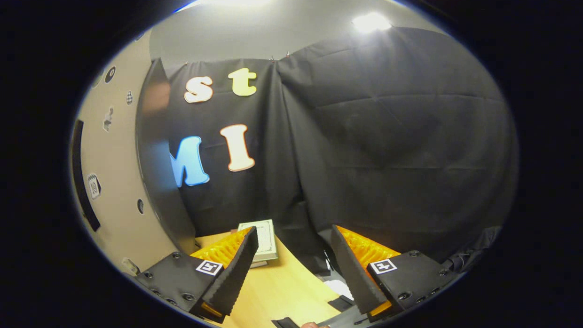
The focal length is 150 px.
The spot at (x=329, y=201) lies at roughly 810 mm from the camera.
The spot at (x=296, y=59) lies at roughly 837 mm from the camera.
The spot at (x=415, y=124) lies at roughly 423 mm from the camera.
The spot at (x=378, y=143) lies at roughly 571 mm from the camera.
The spot at (x=298, y=83) lies at roughly 853 mm from the camera.
The spot at (x=313, y=156) lies at roughly 863 mm from the camera.
Along the camera's viewing axis, the spot at (x=294, y=116) is 919 mm out.
From the spot at (x=415, y=124) to the spot at (x=378, y=143) it is 199 mm.
